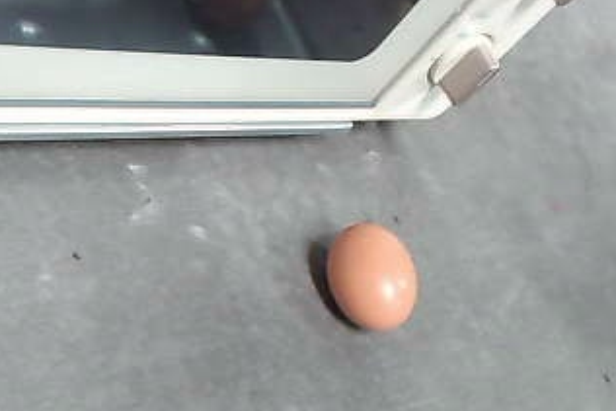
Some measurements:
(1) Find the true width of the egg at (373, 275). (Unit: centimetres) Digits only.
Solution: 4.5
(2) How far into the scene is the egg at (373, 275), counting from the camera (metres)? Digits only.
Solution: 0.451
